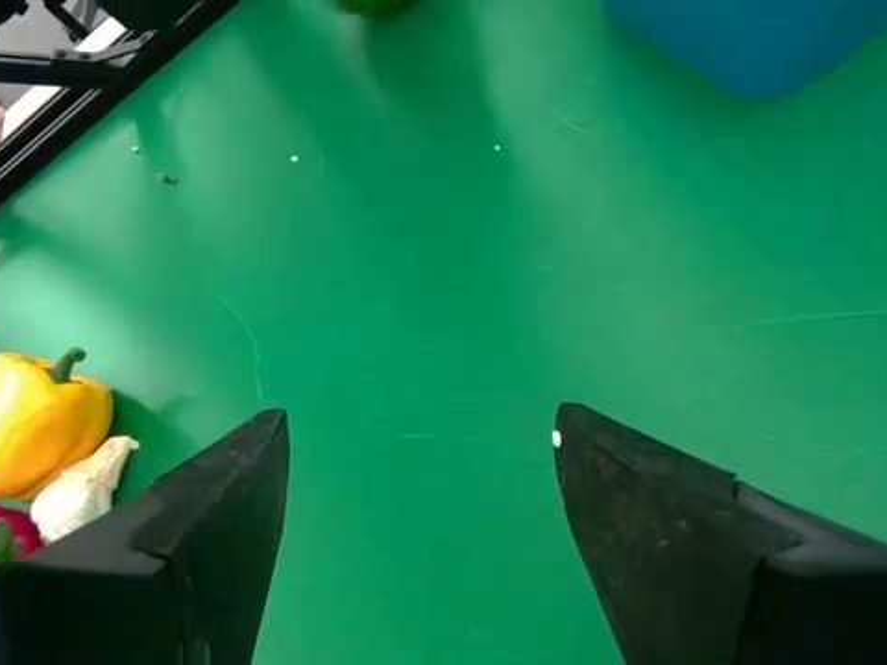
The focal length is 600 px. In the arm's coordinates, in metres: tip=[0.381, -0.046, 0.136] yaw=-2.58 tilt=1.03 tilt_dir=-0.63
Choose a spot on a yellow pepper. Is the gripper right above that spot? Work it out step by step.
Yellow pepper: at (26, 423)
Where the gripper would land: (585, 555)
Offset right in the image ≈ -0.261 m
Offset up in the image ≈ 0.084 m
Image right, in the arm's axes = (cos(yaw), sin(yaw)) = (cos(-2.58), sin(-2.58)) = (-0.846, -0.533)
Image up, in the arm's axes = (-sin(yaw), cos(yaw)) = (0.533, -0.846)
Move = offset right * image right + offset up * image up = -0.261 * (-0.846, -0.533) + 0.084 * (0.533, -0.846) = (0.266, 0.068) m
New position = tip + move = (0.381, -0.046) + (0.266, 0.068) = (0.647, 0.022) m
Distance to move = sqrt(0.266^2 + 0.068^2) = 0.275 m
Lined up (within 0.02 m)? 0.275 >= 0.02, so no
